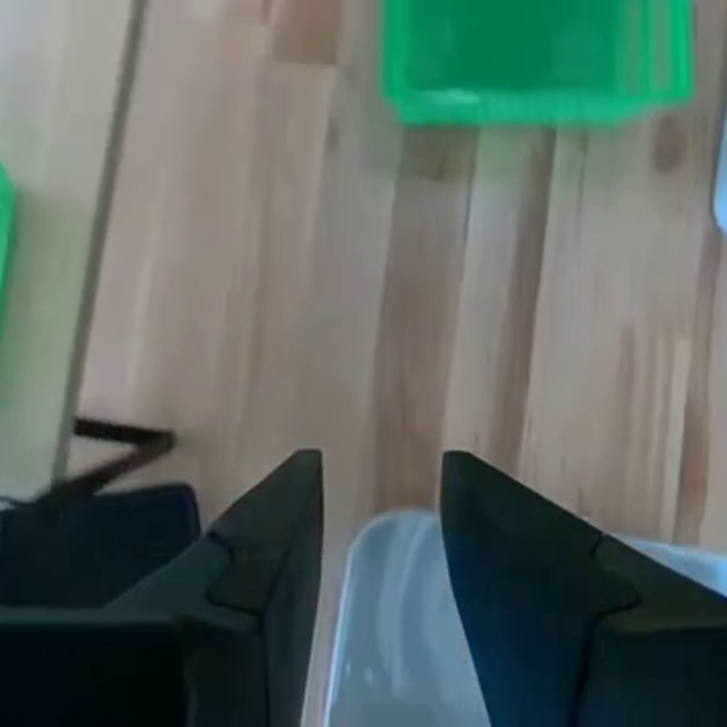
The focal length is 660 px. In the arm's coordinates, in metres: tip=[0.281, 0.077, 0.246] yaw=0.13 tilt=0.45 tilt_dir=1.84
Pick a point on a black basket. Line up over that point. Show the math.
Black basket: pixel (57, 556)
Spot straight below the gripper: (385, 447)
Error right in the image ≈ -0.187 m
Error up in the image ≈ -0.062 m
Image right, in the arm's axes = (cos(yaw), sin(yaw)) = (cos(0.13), sin(0.13)) = (0.992, 0.130)
Image up, in the arm's axes = (-sin(yaw), cos(yaw)) = (-0.130, 0.992)
Move = error right × image right + error up × image up = -0.187 × (0.992, 0.130) + (-0.062) × (-0.130, 0.992) = (-0.177, -0.086) m
New position = tip + move = (0.281, 0.077) + (-0.177, -0.086) = (0.104, -0.009) m
Length of the move = √((-0.177)² + (-0.086)²) = 0.197 m
Lined up already (within 0.02 m)? 0.197 ≥ 0.02, so no
